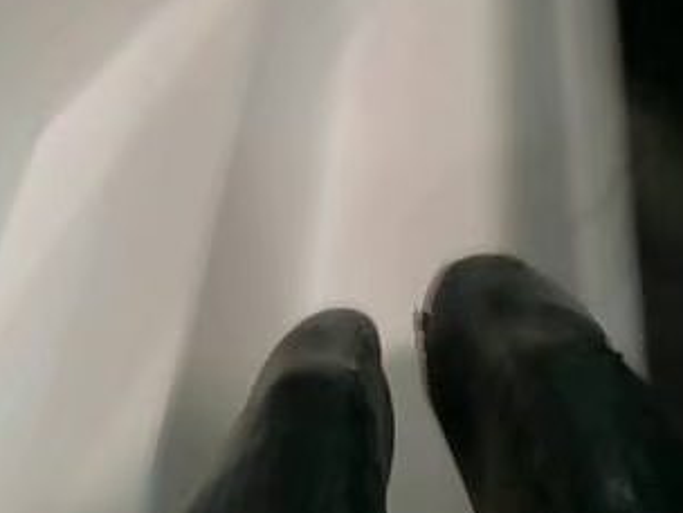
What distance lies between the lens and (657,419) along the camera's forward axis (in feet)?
0.222

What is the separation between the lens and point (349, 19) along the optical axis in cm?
17.9

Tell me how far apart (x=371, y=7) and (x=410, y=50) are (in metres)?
0.014

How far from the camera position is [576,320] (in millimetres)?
79

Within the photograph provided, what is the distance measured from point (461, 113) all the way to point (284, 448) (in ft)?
0.344

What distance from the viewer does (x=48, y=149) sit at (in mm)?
189

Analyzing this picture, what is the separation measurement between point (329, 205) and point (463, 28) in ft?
0.148

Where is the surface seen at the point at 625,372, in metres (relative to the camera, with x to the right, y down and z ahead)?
(0.022, 0.009, 0.072)

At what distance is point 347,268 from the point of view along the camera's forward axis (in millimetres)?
151

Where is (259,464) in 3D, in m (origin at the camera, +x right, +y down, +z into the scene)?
(-0.006, 0.015, 0.068)

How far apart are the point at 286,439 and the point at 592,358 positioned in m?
0.025

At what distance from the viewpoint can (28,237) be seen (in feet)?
0.594

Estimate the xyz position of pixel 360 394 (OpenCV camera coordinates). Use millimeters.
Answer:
(2, 11, 76)

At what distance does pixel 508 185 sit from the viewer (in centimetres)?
15.3

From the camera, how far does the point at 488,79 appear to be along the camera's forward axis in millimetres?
165

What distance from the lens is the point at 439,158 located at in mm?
158
